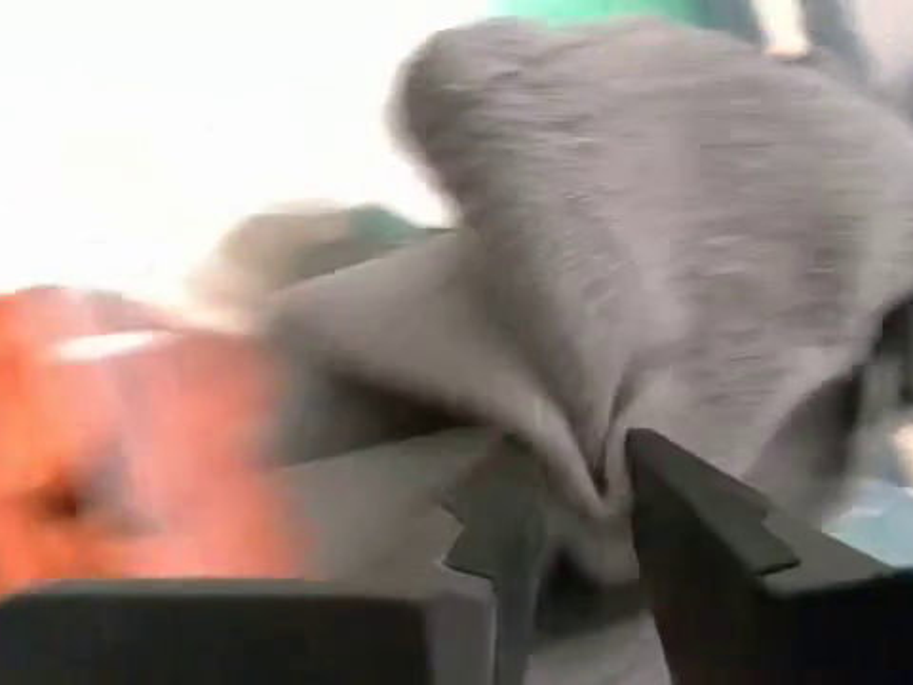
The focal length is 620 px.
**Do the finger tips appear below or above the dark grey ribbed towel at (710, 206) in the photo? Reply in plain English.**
The finger tips appear below the dark grey ribbed towel at (710, 206) in the photo.

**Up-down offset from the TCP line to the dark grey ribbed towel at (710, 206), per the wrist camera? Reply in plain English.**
I'd say 34 mm up.

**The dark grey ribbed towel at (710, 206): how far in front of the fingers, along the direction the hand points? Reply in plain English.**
61 mm forward.

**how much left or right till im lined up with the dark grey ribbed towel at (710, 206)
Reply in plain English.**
My estimate is 36 mm right.

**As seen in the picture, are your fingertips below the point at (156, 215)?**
Yes.

